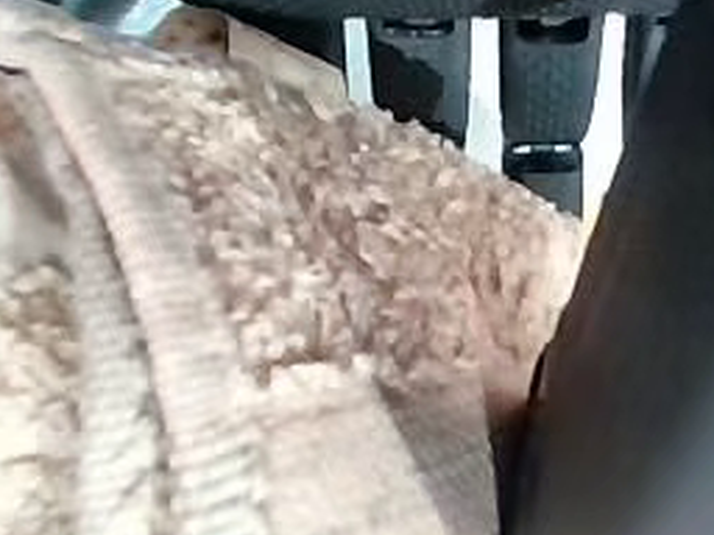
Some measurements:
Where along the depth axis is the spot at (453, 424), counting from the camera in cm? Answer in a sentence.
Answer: From where the picture was taken, the spot at (453, 424) is about 8.8 cm away.
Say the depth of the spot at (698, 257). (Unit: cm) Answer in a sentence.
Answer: The spot at (698, 257) lies at roughly 5.9 cm from the camera.
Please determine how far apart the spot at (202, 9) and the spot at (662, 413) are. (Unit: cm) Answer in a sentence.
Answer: The direct distance between the spot at (202, 9) and the spot at (662, 413) works out to 6.2 cm.
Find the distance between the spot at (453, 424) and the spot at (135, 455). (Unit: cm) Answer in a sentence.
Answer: The distance of the spot at (453, 424) from the spot at (135, 455) is about 3.2 cm.
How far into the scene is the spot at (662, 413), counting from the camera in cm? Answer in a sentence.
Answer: Looking through the camera, the spot at (662, 413) is about 6.7 cm away.
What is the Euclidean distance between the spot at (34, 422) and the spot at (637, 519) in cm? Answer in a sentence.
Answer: Taking depth into account, the spot at (34, 422) and the spot at (637, 519) are 5.8 cm apart.
